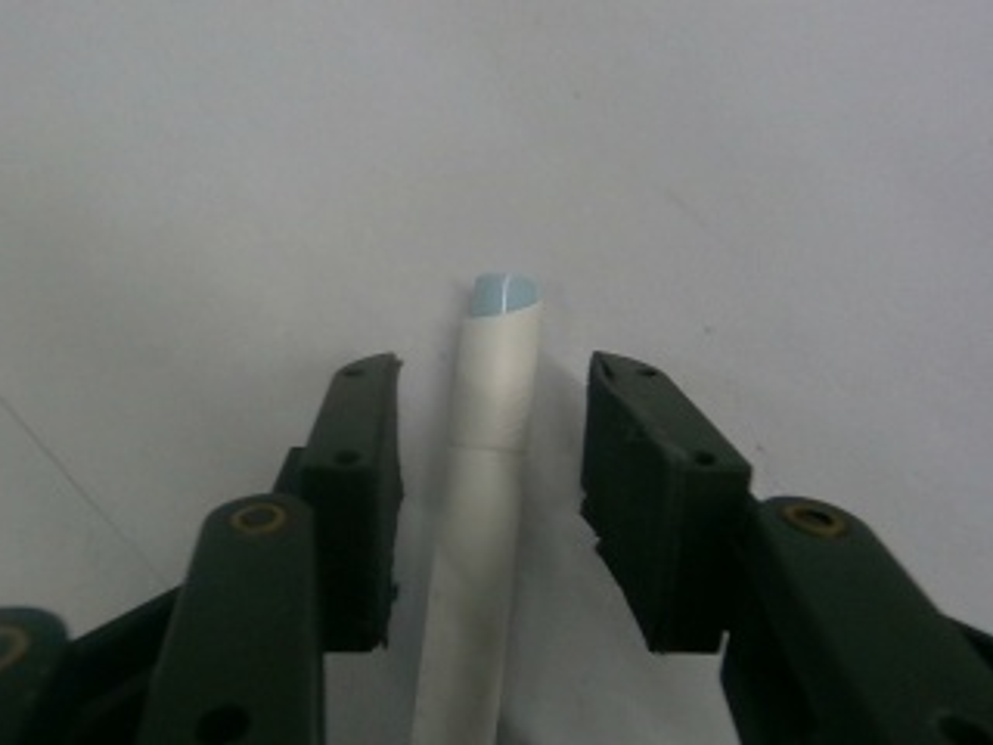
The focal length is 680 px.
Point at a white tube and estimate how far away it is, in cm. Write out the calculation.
Position in the image: (460, 687)
Opposite edges: (445, 508), (516, 516)
Span in pixels = sqrt((516 - 445)^2 + (516 - 508)^2) = 71 px
Physical span: about 1.1 cm
Depth = focal length * physical span / span in pixels = 680 * 1.1 / 71 = 10.5 cm
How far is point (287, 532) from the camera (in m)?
0.07
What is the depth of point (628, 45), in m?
0.12
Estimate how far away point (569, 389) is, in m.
0.12
